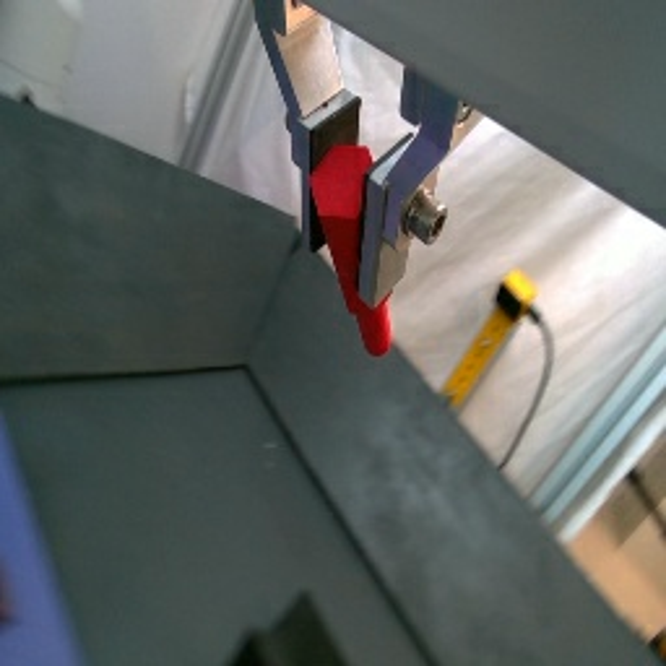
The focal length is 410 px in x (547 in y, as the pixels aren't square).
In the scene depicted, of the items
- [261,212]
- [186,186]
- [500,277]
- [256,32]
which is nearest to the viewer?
[186,186]

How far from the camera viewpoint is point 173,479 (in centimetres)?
43.2

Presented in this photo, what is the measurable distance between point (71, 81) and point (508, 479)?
969mm

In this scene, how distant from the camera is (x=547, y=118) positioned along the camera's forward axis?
5.9 cm

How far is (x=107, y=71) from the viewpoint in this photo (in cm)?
85.2

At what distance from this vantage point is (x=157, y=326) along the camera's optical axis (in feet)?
1.69

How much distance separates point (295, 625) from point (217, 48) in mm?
945

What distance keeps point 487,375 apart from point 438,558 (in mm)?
235

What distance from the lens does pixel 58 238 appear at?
42.0 centimetres

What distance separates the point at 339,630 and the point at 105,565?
23.9 centimetres

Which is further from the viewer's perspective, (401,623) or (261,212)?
(261,212)

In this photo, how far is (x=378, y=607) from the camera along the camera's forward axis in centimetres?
48.8

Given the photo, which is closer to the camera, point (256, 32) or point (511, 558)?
point (511, 558)

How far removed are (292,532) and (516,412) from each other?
0.37 m

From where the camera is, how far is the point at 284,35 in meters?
0.10

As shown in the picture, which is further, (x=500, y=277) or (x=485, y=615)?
(x=500, y=277)

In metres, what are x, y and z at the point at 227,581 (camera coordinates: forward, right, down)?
(0.392, -0.094, 0.179)

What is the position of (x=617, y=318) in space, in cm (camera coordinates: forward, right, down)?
(56.0, 40.7, -1.8)

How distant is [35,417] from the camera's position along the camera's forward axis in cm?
38.3

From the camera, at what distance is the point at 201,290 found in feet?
1.88

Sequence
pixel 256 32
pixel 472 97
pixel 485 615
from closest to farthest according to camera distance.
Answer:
1. pixel 472 97
2. pixel 485 615
3. pixel 256 32

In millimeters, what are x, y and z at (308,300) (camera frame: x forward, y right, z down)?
(691, -29, -45)

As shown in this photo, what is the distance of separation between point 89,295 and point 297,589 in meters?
0.33
